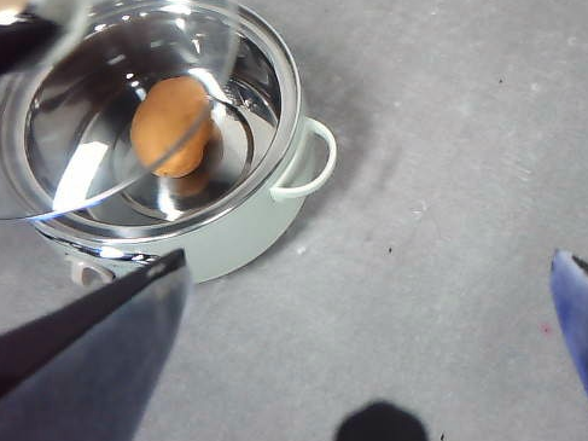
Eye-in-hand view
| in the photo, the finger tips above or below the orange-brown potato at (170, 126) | Below. |
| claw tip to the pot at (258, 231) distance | 0.336 m. |
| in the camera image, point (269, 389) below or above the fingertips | Below. |
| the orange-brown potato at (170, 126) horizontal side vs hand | Left. |
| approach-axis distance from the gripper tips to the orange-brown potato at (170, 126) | 0.323 m. |
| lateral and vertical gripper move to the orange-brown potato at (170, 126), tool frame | 0.169 m left and 0.069 m down. |
